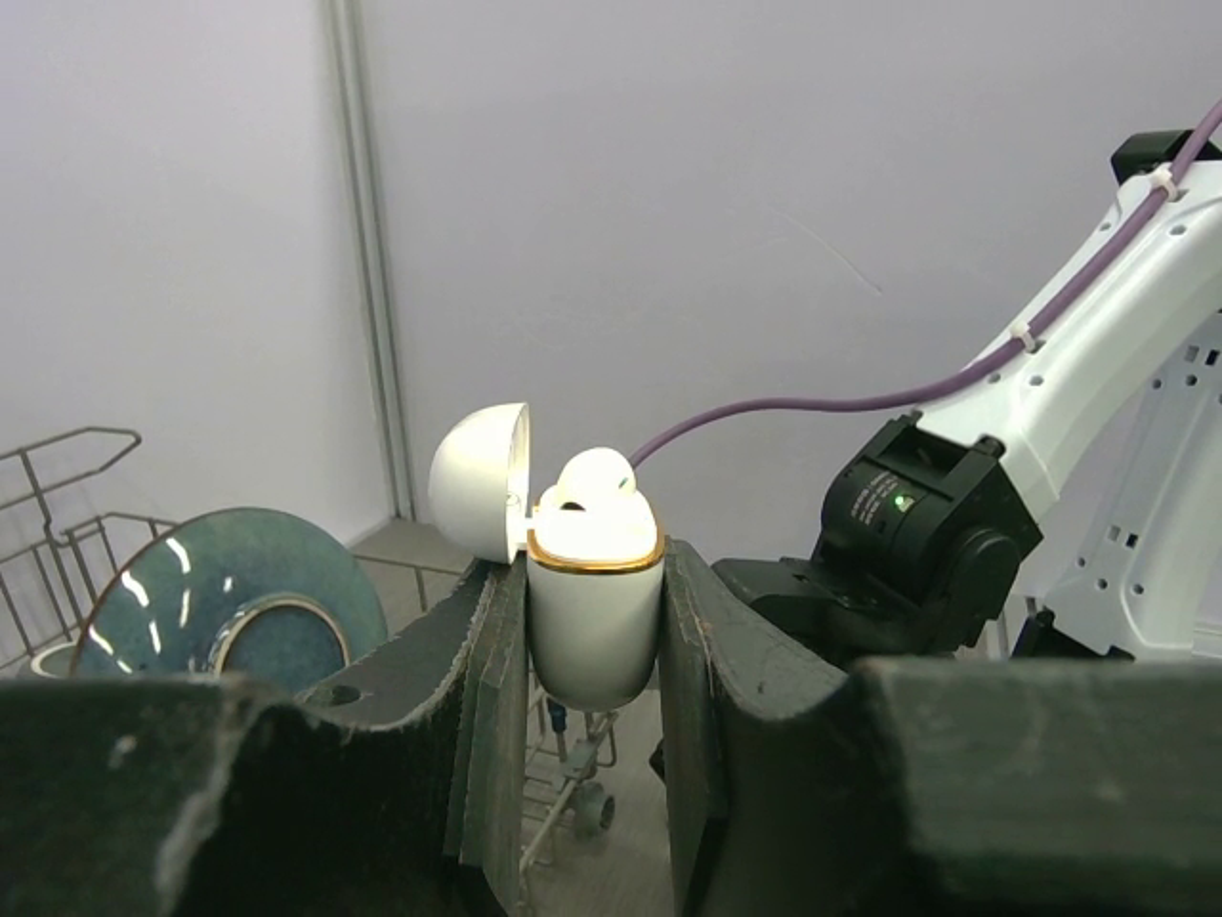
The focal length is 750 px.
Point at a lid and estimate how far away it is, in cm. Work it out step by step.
Pixel: (478, 482)
Edge pixels: (479, 411), (479, 556)
Span in the image = 556 - 411 = 145 px
Physical span ~ 2.3 cm
Depth = focal length * physical span / span in the image = 750 * 2.3 / 145 = 11.9 cm
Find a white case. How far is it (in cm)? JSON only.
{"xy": [594, 640], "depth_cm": 11.6}
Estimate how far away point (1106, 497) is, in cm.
42.2
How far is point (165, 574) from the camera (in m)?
0.412
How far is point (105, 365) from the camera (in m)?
0.643
